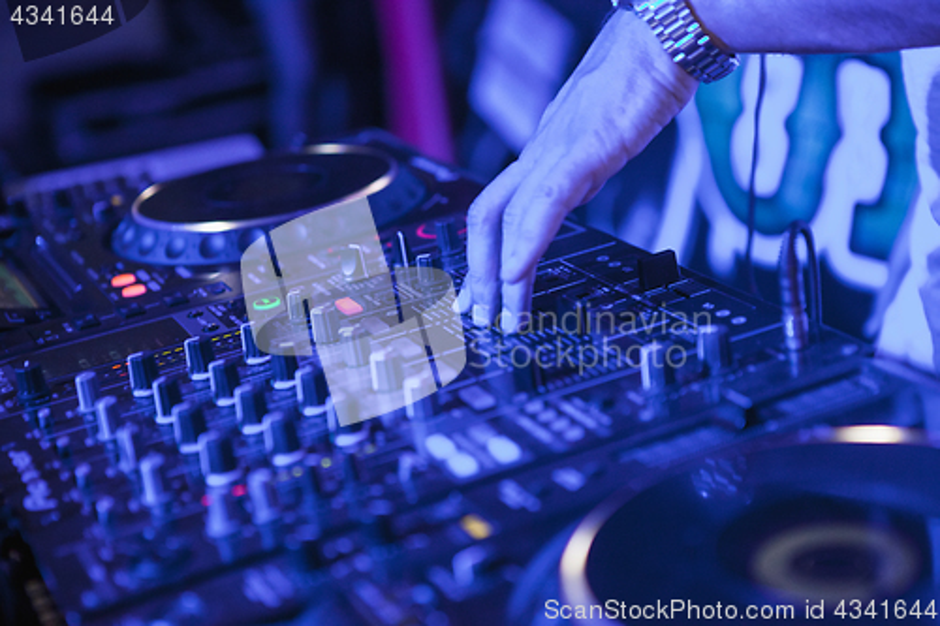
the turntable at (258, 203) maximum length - 189 millimetres
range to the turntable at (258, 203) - 930 millimetres
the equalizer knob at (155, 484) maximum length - 23 millimetres
